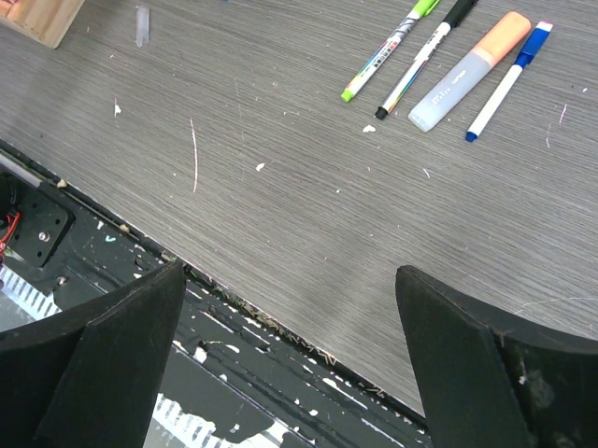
| true distance the spot at pixel <187, 374> to the spot at pixel <286, 30> (cm) | 34.7 |
| the spot at pixel <294, 301> z-depth (cm) | 32.3 |
| estimated depth of the spot at pixel <505, 177> (cm) | 29.5 |
| camera range to the spot at pixel <286, 30> (cm) | 36.7 |
